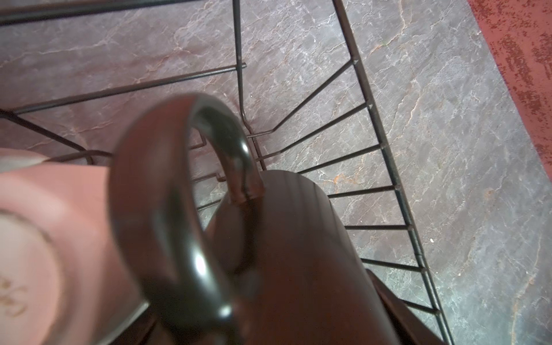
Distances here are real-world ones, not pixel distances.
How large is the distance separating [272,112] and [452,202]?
28.4cm

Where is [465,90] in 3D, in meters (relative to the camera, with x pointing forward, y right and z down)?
(0.301, 0.299, -0.118)

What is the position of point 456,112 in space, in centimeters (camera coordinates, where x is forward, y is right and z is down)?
(29.3, 27.7, -8.3)

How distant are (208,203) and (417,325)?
17.7 cm

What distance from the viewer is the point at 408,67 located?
0.28 meters

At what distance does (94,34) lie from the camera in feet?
0.60

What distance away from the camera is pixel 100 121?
180 millimetres

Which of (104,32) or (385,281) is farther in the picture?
(385,281)

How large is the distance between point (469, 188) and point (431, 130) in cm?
10.1

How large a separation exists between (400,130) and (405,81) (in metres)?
0.07

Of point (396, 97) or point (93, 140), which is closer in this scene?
point (93, 140)

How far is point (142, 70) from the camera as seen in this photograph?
0.629ft

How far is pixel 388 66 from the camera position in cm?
26.7

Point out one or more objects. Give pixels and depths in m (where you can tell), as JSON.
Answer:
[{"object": "black mug", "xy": [298, 256]}, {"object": "pale cup", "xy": [44, 239], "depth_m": 0.054}]

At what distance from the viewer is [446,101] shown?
0.29m

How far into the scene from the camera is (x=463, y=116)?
29.6cm

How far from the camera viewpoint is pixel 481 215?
290 mm

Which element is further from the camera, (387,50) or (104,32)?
(387,50)
